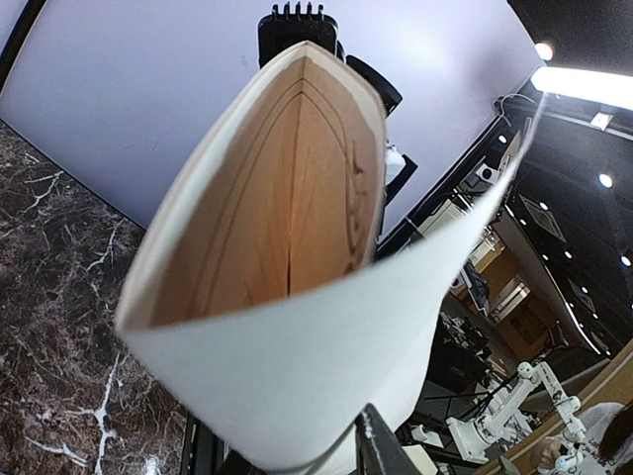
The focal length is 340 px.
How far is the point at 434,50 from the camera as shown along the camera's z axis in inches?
24.24

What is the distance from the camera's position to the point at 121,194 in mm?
687

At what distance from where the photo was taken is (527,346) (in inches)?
185.83

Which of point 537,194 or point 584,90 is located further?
point 537,194

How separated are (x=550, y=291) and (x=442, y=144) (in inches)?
237.69

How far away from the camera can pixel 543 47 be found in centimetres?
179.0

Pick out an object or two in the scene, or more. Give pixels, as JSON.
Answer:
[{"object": "letter", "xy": [297, 366]}]

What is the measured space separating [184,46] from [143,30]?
0.327 feet

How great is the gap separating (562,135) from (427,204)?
10.501 ft

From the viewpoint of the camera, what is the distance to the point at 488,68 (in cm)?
63.7

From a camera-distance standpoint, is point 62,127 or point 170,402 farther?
point 62,127

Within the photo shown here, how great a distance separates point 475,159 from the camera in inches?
28.31

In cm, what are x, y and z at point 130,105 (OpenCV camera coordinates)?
(-37.4, -28.0, 60.8)

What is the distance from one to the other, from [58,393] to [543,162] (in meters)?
4.82

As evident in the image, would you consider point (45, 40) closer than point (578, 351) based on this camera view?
Yes

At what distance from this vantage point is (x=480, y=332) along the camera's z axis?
3507mm

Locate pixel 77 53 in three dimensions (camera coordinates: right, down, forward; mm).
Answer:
(-499, -399, 540)

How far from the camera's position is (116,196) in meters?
0.69
